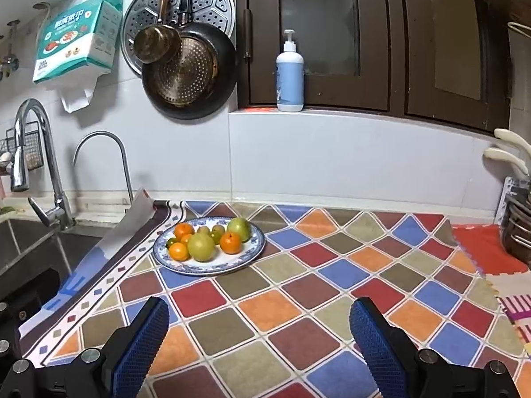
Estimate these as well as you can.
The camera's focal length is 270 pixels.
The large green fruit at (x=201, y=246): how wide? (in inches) 2.0 inches.
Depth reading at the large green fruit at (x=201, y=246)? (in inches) 18.3 inches.
